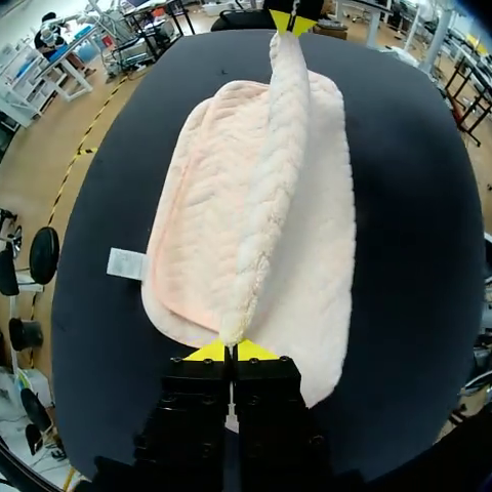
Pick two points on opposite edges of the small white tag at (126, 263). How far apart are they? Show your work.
Physical size ~ 3.0 cm
Endpoints: (124, 277), (129, 250)
Apparent size = sqrt((129 - 124)**2 + (277 - 250)**2) = 27 px
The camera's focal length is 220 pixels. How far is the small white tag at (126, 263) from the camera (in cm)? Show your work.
Depth = focal length * physical size / apparent size = 220 * 3.0 / 27 = 24.4 cm
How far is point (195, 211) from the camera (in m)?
0.222
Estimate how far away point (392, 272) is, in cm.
18.5
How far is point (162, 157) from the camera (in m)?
0.263
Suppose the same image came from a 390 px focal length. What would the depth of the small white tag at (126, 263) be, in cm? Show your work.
Depth = focal length * physical size / apparent size = 390 * 3.0 / 27 = 43.3 cm
